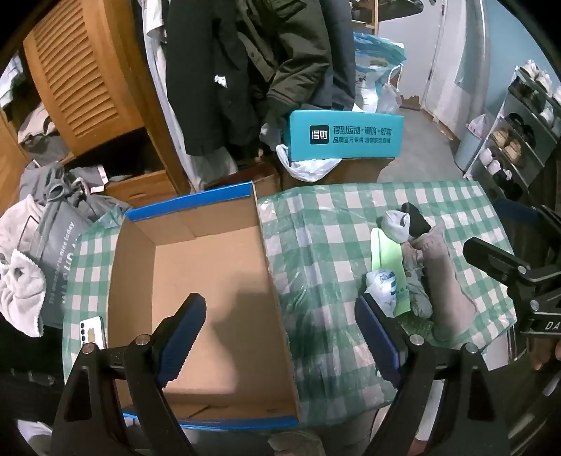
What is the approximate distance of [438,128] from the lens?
1.258m

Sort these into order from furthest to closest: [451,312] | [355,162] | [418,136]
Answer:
[418,136], [355,162], [451,312]

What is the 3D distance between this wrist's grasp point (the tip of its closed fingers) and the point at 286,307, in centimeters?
19.8

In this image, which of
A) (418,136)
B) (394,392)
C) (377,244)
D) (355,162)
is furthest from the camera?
(418,136)

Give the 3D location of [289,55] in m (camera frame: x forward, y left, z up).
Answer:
(0.373, -0.025, 0.426)

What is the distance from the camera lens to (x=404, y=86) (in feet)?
4.006

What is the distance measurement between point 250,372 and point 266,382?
27 millimetres

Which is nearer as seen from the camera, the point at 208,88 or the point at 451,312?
the point at 451,312

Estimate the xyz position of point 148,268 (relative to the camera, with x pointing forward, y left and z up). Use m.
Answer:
(0.337, 0.238, -0.059)

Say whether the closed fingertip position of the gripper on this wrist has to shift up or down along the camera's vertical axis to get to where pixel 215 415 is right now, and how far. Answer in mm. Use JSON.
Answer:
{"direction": "down", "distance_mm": 182}

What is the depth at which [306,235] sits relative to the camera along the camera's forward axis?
1.183ft

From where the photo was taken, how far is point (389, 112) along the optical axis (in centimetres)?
50.0

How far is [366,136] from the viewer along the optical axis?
511 millimetres

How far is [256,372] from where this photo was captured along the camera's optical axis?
26.6 centimetres

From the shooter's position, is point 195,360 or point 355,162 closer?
point 195,360

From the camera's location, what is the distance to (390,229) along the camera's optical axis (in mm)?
347

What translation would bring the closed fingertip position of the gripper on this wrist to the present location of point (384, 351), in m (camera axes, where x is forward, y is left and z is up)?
(-0.062, -0.042, -0.011)

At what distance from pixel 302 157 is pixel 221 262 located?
0.345 metres

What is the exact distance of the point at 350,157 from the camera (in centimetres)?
54.7

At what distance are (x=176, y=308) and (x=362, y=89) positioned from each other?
0.680 m

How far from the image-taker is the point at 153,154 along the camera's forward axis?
87.2 cm

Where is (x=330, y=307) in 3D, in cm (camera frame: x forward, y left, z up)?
(29.7, -7.6, -10.4)

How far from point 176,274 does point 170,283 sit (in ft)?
0.067

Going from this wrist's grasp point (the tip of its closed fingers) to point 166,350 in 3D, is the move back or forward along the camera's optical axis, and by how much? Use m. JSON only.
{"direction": "back", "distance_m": 0.066}

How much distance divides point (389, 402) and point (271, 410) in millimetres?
173

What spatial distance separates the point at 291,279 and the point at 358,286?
111 mm

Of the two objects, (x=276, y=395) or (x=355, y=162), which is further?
(x=355, y=162)
